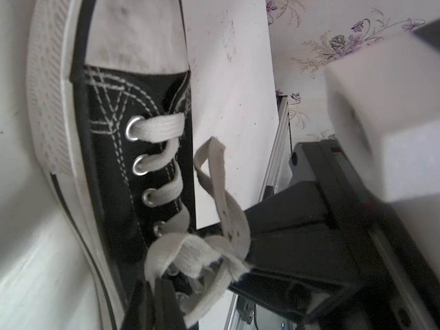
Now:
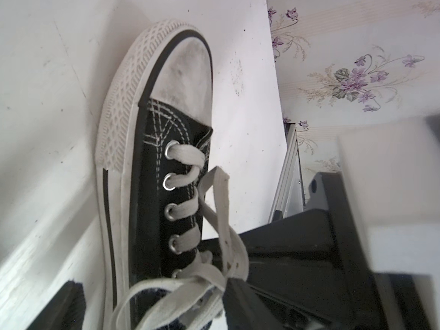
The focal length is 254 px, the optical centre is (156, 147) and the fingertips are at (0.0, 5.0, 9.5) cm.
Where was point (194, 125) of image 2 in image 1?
[161, 83]
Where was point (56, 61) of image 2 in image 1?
out of view
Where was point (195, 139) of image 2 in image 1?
[165, 100]
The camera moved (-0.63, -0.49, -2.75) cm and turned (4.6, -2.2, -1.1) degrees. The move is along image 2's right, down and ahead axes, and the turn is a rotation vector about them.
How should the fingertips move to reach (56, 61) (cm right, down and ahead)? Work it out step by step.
Same point in image 1: out of view, so can't triangulate
Depth ≈ 11.1 cm
Right of the camera ≈ -4.4 cm
Down from the camera ≈ -3.5 cm
Offset = (right, down, depth) - fingertips = (-4.4, -3.5, 11.1) - (0.0, 5.0, 9.5) = (-4.4, -8.5, 1.6) cm
Between the fingers? no
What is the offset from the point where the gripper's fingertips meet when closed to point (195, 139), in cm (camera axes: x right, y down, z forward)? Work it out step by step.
Same point in image 1: (165, 100)
Lens distortion: small, but non-square pixels can throw off triangulation
Depth ≈ 14.5 cm
Right of the camera = (x - centre x) · depth / focal length = (195 - 156) · 14.5 / 254 = 2.2 cm
Down from the camera = (y - centre y) · depth / focal length = (139 - 147) · 14.5 / 254 = -0.5 cm
Offset = (right, down, depth) - fingertips = (2.2, -0.5, 14.5) - (0.0, 5.0, 9.5) = (2.2, -5.5, 5.0) cm
Between the fingers? no
